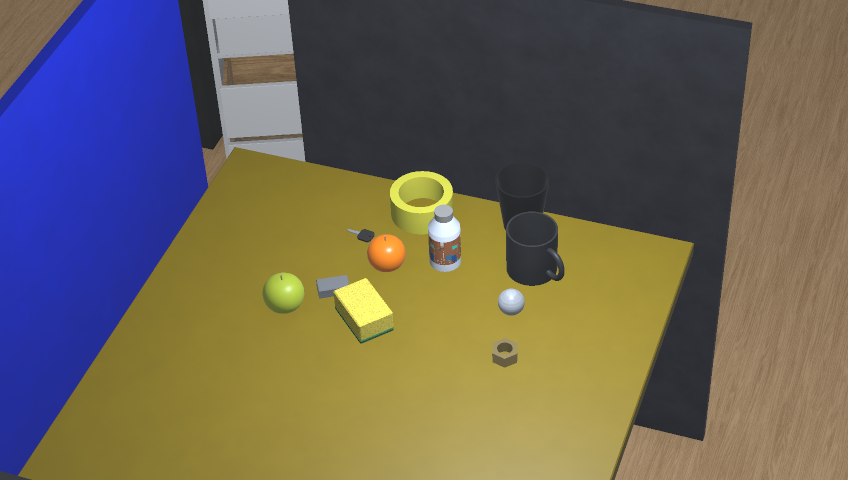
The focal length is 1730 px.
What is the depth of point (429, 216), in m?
2.878
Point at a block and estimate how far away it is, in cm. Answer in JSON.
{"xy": [330, 285], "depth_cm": 279.7}
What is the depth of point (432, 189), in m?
2.949
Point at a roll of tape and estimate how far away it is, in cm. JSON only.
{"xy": [417, 190], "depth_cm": 295.6}
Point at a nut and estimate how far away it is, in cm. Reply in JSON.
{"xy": [504, 347], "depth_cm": 269.6}
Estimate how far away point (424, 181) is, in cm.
294.3
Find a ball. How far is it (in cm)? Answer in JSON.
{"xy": [511, 302], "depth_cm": 272.9}
